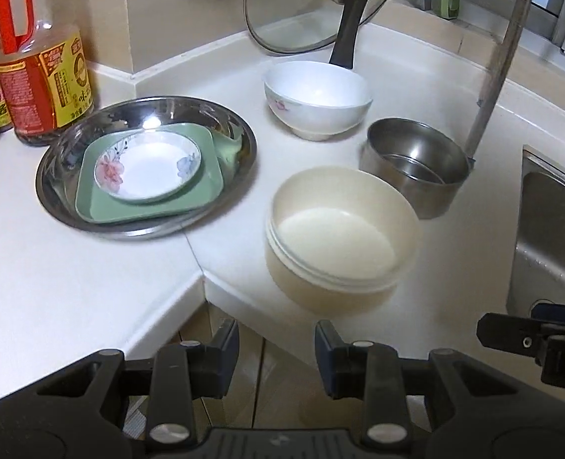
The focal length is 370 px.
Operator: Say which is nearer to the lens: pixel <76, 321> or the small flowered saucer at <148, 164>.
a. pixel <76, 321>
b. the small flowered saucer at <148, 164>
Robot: a
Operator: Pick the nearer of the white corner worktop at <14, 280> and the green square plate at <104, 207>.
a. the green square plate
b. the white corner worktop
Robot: b
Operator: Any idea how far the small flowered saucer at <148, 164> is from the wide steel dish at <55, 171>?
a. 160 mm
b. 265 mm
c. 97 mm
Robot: c
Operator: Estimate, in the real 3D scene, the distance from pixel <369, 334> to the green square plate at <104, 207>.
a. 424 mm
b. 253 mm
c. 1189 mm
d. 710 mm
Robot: b
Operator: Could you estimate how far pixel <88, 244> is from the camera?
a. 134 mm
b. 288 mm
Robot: b
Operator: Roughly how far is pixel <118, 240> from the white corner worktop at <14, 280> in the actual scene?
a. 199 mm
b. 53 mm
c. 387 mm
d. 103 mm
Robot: d
